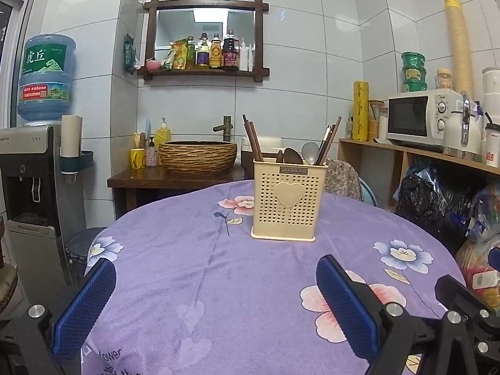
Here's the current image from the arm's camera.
Is the cream perforated utensil holder more than 70 mm in width? Write 1 for yes and 0 for no.
Answer: 1
What is the Euclidean distance between the woven basin at (x=197, y=157) and the dark wooden spoon at (x=290, y=156)?
Answer: 611 mm.
In terms of distance to the camera, which is greater: the cream perforated utensil holder or the woven basin?
Answer: The woven basin.
